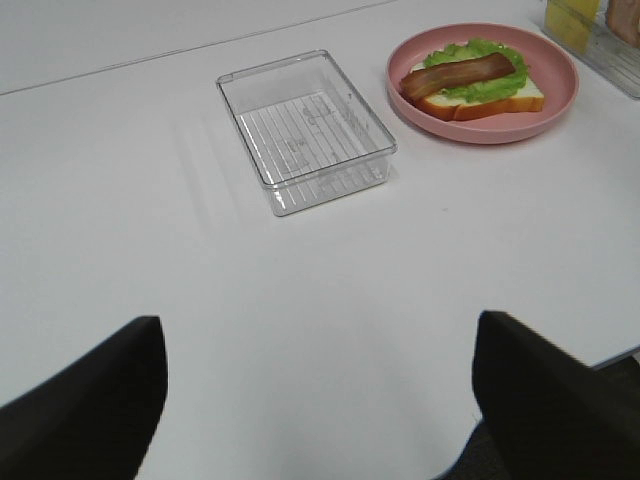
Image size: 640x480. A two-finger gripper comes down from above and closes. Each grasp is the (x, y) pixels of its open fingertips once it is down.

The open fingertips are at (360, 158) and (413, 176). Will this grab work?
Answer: Yes

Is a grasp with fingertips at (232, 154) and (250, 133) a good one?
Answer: No

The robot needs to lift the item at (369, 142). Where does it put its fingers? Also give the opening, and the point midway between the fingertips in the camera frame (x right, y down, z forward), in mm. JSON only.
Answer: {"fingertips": [[330, 118], [371, 102]], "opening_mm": 53, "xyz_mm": [37, -119, 544]}

